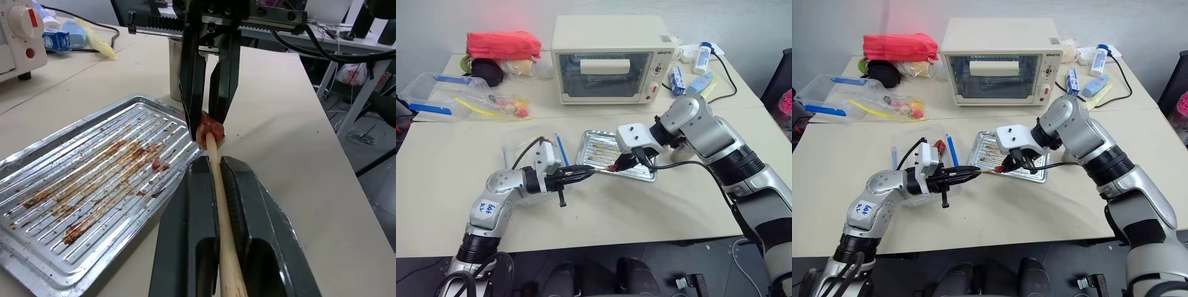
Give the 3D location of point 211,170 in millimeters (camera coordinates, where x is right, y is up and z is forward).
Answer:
(4, -7, 81)

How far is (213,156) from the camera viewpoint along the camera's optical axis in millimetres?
115

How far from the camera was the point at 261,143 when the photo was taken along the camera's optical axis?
30.2cm

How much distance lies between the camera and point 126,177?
9.00 inches

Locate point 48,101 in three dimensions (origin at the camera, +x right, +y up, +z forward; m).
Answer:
(-0.205, 0.065, 0.333)

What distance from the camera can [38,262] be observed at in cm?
15.6

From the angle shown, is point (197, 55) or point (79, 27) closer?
point (197, 55)

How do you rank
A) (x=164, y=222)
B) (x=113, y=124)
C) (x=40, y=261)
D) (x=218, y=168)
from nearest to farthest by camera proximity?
1. (x=164, y=222)
2. (x=218, y=168)
3. (x=40, y=261)
4. (x=113, y=124)

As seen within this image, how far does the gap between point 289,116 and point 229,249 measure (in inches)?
13.67

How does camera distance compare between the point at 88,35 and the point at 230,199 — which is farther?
the point at 88,35

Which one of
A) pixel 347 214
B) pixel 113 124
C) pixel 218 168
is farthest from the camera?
pixel 113 124

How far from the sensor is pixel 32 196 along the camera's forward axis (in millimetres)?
198

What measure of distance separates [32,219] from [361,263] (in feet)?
0.822

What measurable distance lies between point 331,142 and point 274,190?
143mm

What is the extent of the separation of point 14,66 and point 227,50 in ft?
1.098

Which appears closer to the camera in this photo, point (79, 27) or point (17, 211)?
point (17, 211)

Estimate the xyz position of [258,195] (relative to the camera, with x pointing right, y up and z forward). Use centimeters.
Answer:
(1.7, -1.3, 7.0)

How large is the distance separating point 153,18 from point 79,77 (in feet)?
0.853

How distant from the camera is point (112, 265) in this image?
16.4cm

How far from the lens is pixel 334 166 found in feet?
0.917

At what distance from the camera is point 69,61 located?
18.32 inches

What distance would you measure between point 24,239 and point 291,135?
302 mm

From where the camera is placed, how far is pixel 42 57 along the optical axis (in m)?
0.386
